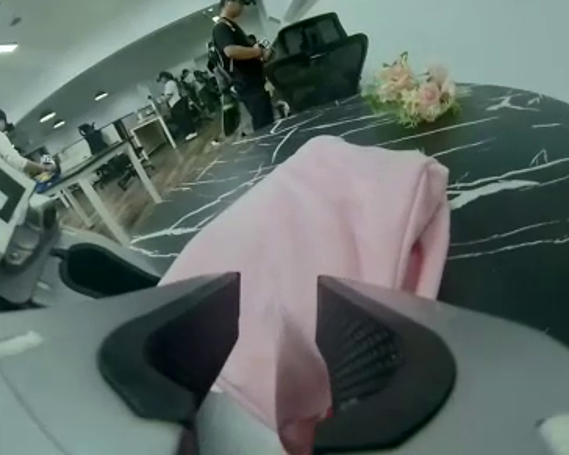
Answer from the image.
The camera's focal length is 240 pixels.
- what depth is the spot at pixel (385, 2) at
Answer in cm.
- approx. 81.5cm
- In terms of depth, which comes first from the camera: the spot at pixel (419, 61) or the spot at pixel (118, 116)?
- the spot at pixel (419, 61)
- Taking 100cm as the threshold, is the spot at pixel (116, 10) beyond it from the camera?
- yes
- Let me know the depth of the spot at pixel (468, 118). Answer in cm.
- approx. 30.5cm
- how far is it the spot at pixel (118, 116) to the spot at pixel (385, 2)
Answer in cm.
- approx. 499.4cm
- Depth reading at the spot at pixel (200, 102), in cm?
- approx. 415.7cm
